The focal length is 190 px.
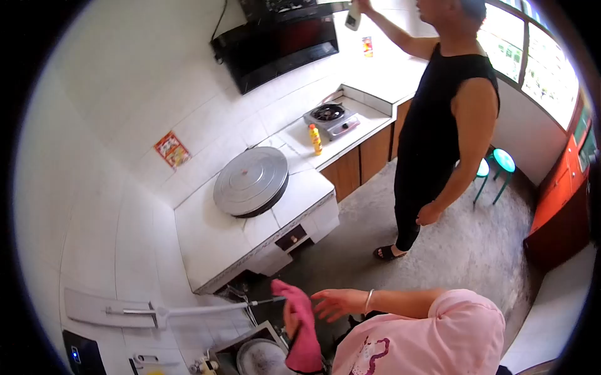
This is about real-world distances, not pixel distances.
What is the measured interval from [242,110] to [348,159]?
2.947 ft

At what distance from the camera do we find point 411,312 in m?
0.36

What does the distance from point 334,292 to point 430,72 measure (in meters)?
0.81

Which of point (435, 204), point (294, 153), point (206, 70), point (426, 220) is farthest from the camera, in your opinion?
point (294, 153)

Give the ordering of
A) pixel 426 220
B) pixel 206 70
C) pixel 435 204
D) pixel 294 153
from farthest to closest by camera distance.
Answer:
1. pixel 294 153
2. pixel 206 70
3. pixel 426 220
4. pixel 435 204

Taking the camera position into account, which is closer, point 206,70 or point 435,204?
point 435,204

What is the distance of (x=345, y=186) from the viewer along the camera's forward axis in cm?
173.2

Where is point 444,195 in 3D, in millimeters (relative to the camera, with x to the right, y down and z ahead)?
(498, -16, 579)

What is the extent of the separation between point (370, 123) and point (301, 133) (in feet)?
1.84

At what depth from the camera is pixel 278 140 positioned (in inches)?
59.72

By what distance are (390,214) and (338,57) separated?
1593mm

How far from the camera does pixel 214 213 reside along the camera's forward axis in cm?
117.8

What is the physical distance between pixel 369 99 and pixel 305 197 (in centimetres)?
100.5

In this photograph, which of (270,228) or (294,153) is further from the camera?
(294,153)

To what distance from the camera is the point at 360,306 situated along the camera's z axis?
0.39m

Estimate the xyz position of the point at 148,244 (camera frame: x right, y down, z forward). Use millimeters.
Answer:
(-994, 282, 868)

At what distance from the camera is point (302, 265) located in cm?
173.2

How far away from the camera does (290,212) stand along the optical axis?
1101 millimetres

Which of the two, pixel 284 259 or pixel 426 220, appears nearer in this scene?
pixel 426 220

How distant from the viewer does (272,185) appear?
1.15 meters

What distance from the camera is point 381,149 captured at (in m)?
1.62

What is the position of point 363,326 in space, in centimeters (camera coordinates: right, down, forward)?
(15.2, 35.0, 43.2)

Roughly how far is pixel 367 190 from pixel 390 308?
1493 mm
